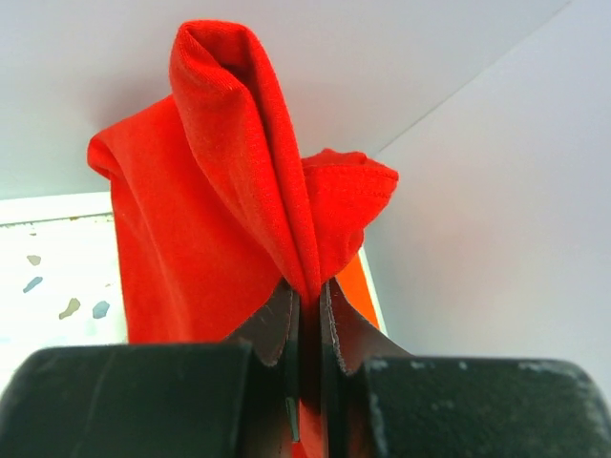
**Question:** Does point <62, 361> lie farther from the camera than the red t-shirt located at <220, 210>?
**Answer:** No

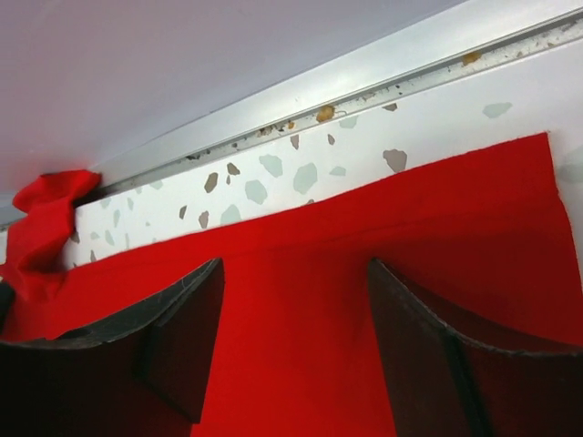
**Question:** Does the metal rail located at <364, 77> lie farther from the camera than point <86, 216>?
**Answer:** No

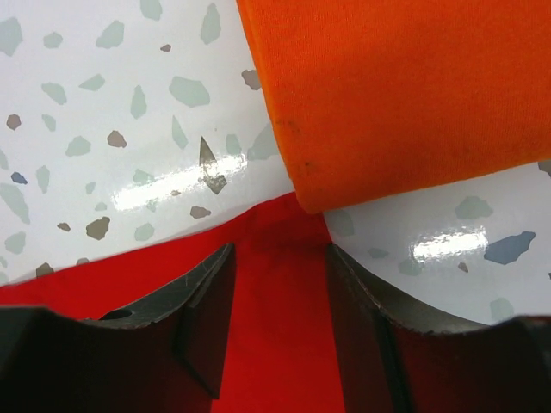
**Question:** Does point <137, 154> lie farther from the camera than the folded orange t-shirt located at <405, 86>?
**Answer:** Yes

